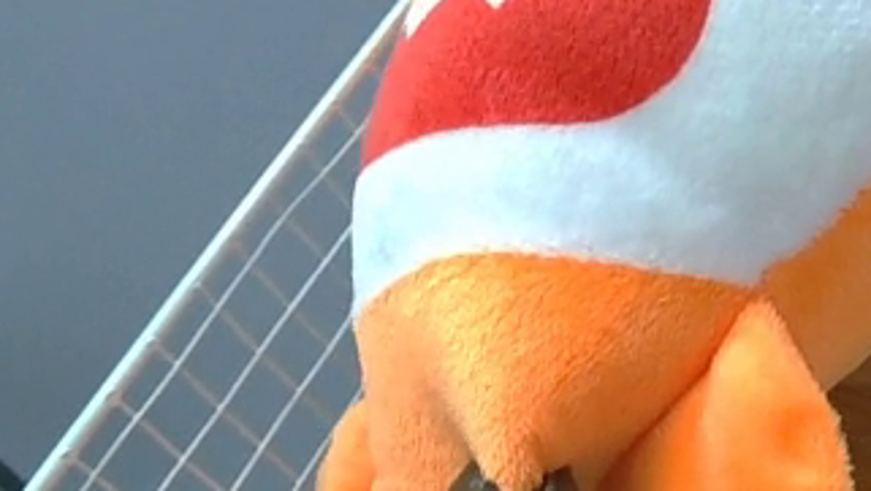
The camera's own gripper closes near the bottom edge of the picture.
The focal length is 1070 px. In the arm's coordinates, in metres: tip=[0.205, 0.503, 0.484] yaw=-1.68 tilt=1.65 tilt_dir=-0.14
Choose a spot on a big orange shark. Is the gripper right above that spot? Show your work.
Big orange shark: pixel (671, 118)
Going straight down, the gripper lands at: (517, 487)
Gap right in the image ≈ 0.036 m
Gap up in the image ≈ 0.032 m
Image right, in the arm's axes = (cos(yaw), sin(yaw)) = (cos(-1.68), sin(-1.68)) = (-0.109, -0.994)
Image up, in the arm's axes = (-sin(yaw), cos(yaw)) = (0.994, -0.109)
Move = gap right * image right + gap up * image up = 0.036 * (-0.109, -0.994) + 0.032 * (0.994, -0.109) = (0.028, -0.039) m
Goal = tip + move = (0.205, 0.503) + (0.028, -0.039) = (0.233, 0.464) m
Length of the move = sqrt(0.028^2 + (-0.039)^2) = 0.048 m
Lined up (within 0.02 m)? 0.048 >= 0.02, so no
